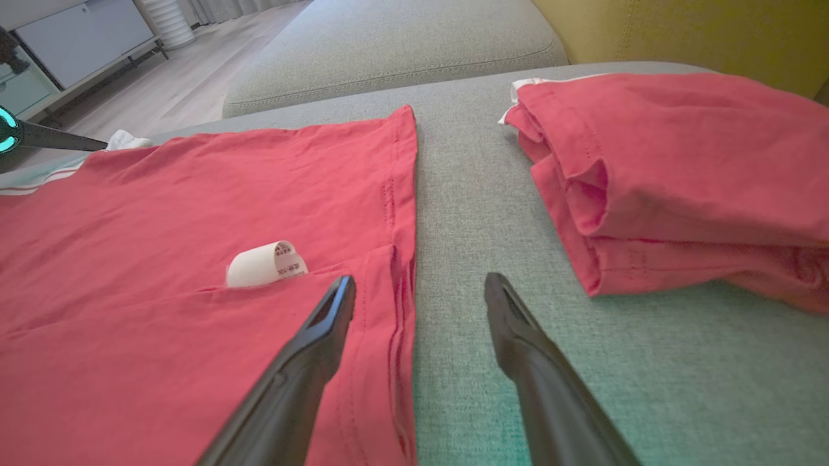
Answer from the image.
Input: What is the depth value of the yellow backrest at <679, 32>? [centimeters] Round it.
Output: About 34 centimeters.
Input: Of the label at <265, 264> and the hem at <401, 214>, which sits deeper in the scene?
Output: The farther one is the hem.
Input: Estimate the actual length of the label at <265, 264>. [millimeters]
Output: Approximately 35 millimeters.
